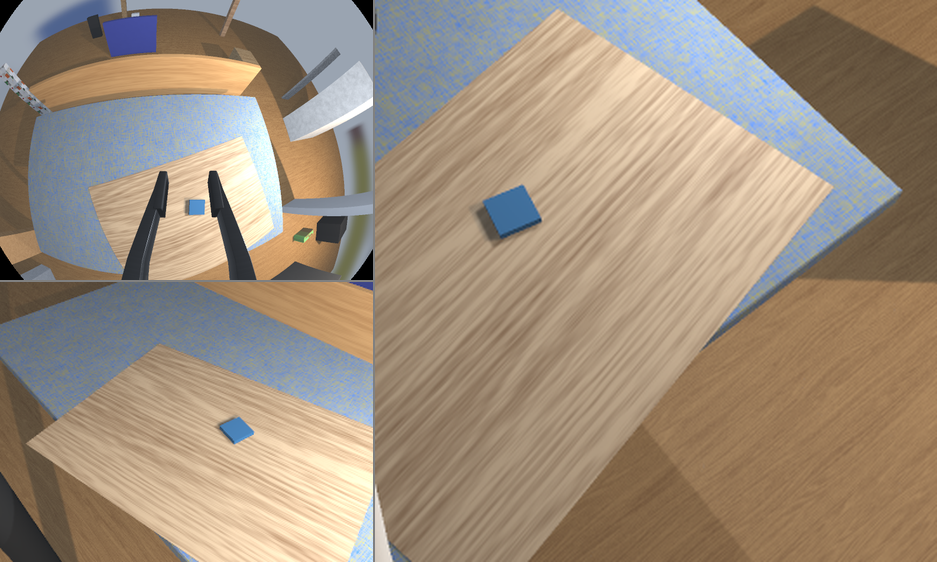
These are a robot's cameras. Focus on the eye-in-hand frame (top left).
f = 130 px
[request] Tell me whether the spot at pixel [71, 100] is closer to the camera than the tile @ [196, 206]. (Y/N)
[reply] N
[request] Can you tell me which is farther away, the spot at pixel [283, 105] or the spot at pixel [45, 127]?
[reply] The spot at pixel [283, 105] is more distant.
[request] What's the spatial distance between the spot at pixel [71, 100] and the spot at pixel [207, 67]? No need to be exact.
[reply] Around 69 centimetres, point to point.
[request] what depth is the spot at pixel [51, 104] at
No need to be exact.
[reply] It's 45 centimetres away.
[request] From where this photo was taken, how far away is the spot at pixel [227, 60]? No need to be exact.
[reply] The spot at pixel [227, 60] sits about 47 centimetres away.
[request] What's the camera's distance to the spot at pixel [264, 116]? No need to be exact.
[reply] Estimated at 166 centimetres.
